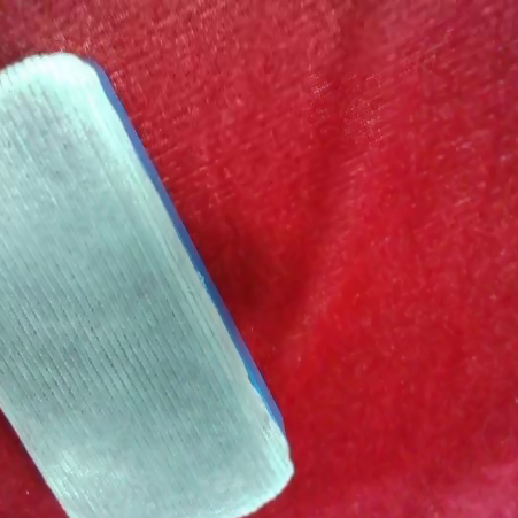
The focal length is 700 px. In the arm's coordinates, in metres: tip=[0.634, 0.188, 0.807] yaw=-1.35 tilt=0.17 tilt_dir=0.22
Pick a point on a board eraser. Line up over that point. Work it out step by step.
Board eraser: pixel (20, 201)
Spot straight below the gripper: (253, 347)
Offset right in the image ≈ -0.046 m
Offset up in the image ≈ 0.038 m
Image right, in the arm's axes = (cos(yaw), sin(yaw)) = (cos(-1.35), sin(-1.35)) = (0.219, -0.976)
Image up, in the arm's axes = (-sin(yaw), cos(yaw)) = (0.976, 0.219)
Move = offset right * image right + offset up * image up = -0.046 * (0.219, -0.976) + 0.038 * (0.976, 0.219) = (0.027, 0.053) m
Target = tip + move = (0.634, 0.188) + (0.027, 0.053) = (0.661, 0.241) m
Distance to move = sqrt(0.027^2 + 0.053^2) = 0.059 m
Lined up before the move (within 0.02 m)? 0.059 >= 0.02, so no
